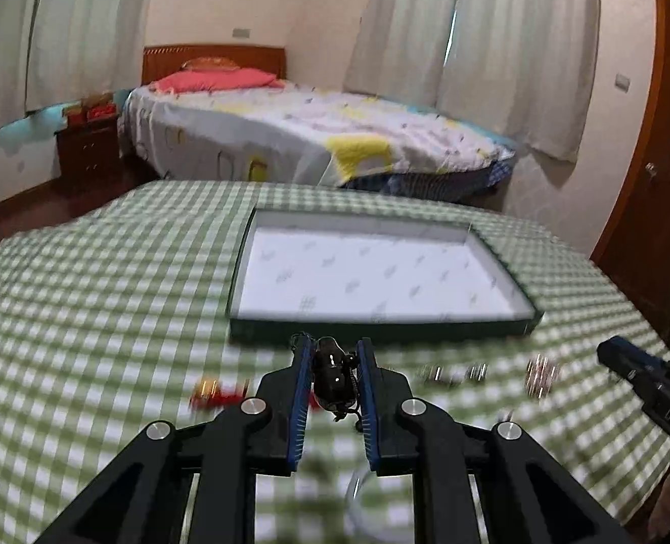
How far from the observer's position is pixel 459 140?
128.3 cm

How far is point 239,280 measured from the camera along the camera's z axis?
0.970ft

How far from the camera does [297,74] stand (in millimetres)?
2443

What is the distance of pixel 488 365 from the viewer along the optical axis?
0.902ft

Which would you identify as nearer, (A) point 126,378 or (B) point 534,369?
(A) point 126,378

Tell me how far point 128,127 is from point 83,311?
6.945 ft

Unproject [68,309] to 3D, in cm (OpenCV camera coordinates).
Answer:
(-28.8, 4.0, 24.3)

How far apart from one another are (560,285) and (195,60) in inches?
98.12

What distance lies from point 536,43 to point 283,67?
2.24 meters

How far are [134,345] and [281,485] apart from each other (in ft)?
0.58

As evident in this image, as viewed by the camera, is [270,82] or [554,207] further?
[270,82]

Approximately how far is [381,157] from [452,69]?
1383 millimetres

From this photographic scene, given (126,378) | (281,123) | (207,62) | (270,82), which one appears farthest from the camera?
(270,82)

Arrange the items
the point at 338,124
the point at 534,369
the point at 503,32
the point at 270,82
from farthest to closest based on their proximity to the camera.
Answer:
the point at 270,82 → the point at 503,32 → the point at 338,124 → the point at 534,369

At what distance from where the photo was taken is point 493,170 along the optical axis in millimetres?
1408

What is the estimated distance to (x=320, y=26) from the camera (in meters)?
2.07

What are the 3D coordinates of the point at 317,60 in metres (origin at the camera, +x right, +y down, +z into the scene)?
(-0.153, -1.828, 2.249)

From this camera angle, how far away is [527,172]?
150.9 cm

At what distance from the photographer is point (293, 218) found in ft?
1.38

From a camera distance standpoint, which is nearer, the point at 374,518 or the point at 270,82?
the point at 374,518

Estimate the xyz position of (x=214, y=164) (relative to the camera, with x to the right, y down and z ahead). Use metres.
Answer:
(-0.392, -0.350, 0.923)

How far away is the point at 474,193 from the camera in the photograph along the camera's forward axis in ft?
4.51

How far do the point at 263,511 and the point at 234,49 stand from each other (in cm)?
291.3
